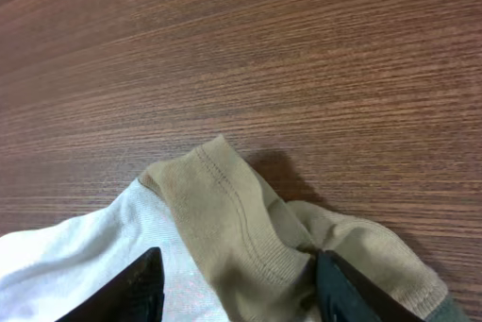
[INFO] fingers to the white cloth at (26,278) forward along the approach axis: 5.4 centimetres
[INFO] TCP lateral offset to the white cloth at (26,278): 12.6 centimetres left
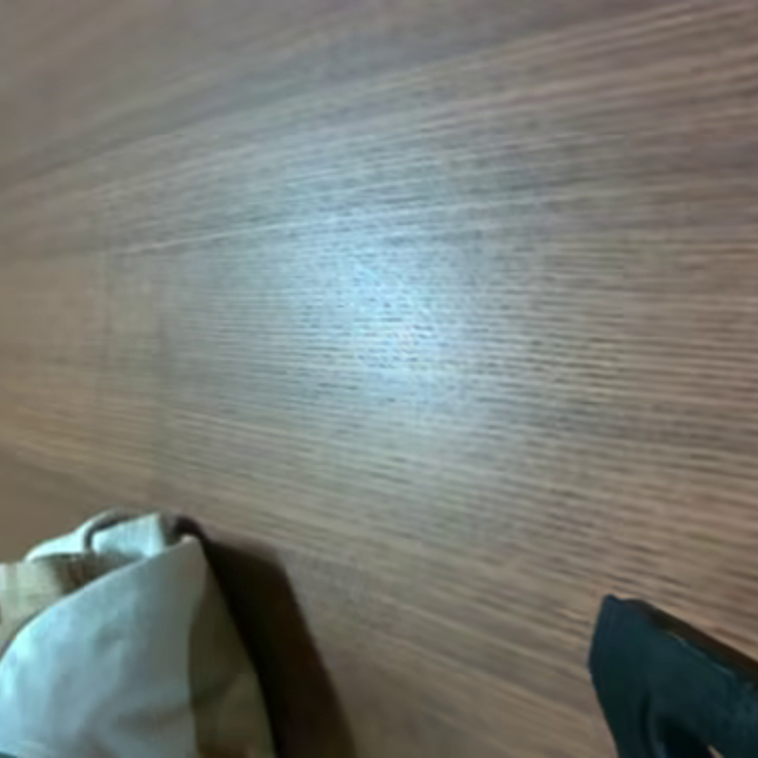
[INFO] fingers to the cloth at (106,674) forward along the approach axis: 7.8 centimetres
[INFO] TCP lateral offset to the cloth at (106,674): 5.3 centimetres left
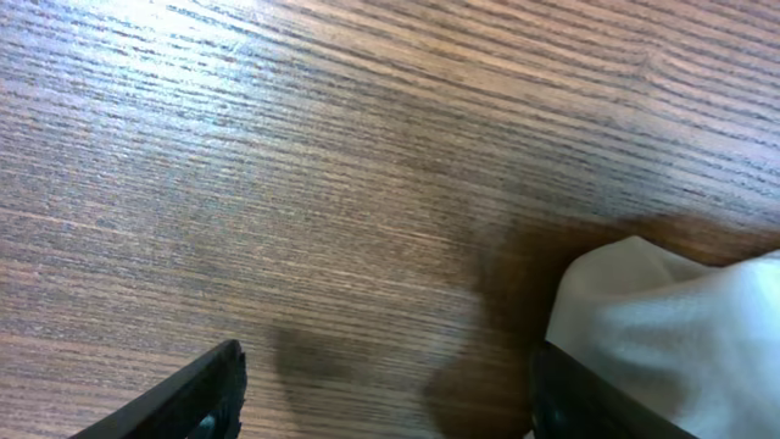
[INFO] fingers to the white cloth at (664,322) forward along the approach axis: 2.0 centimetres
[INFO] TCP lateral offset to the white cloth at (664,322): 8.2 centimetres right
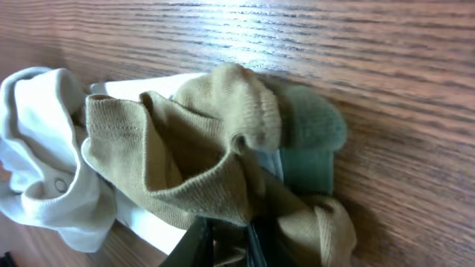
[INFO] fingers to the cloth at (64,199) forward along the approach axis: 2.4 centimetres
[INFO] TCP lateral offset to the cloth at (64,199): 8.7 centimetres left
